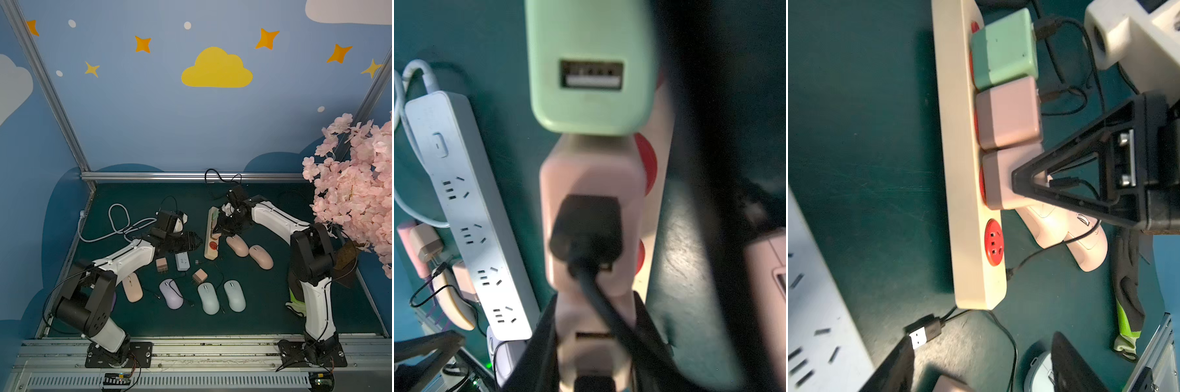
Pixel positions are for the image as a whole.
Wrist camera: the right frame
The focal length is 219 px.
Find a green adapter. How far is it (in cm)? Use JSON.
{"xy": [1004, 47], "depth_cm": 15.1}
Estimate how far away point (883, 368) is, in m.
0.07
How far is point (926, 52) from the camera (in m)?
0.19
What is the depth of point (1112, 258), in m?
0.39
